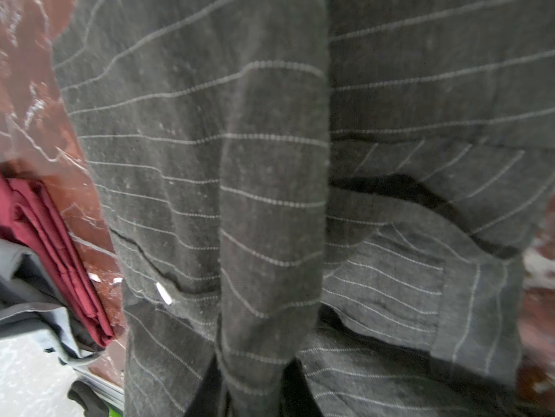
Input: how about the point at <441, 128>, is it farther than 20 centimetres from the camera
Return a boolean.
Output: False
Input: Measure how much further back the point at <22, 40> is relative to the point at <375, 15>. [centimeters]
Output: Approximately 10.4 centimetres
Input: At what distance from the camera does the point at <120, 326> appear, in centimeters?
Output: Approximately 30.5 centimetres
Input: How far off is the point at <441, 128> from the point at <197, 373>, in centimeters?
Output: Approximately 15.4 centimetres
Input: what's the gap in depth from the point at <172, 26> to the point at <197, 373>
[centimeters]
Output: Approximately 6.4 centimetres
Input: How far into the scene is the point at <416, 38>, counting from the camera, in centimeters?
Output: Approximately 6.8 centimetres
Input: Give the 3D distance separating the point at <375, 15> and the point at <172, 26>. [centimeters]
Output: Approximately 5.8 centimetres
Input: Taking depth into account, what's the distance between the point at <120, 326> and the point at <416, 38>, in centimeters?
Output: Approximately 40.1 centimetres
